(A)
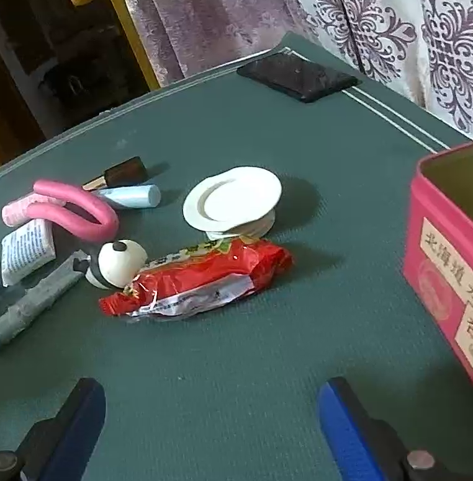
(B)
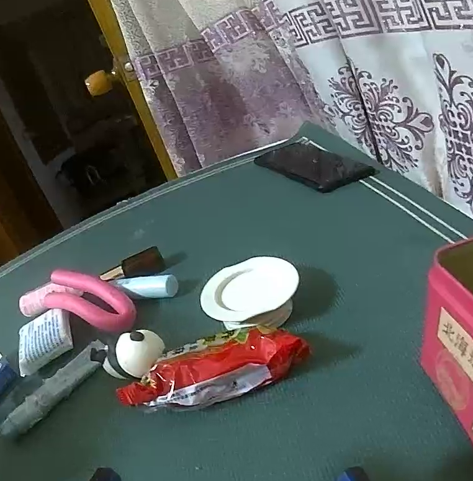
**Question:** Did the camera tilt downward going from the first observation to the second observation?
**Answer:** no

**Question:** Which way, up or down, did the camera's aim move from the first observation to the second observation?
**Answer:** up

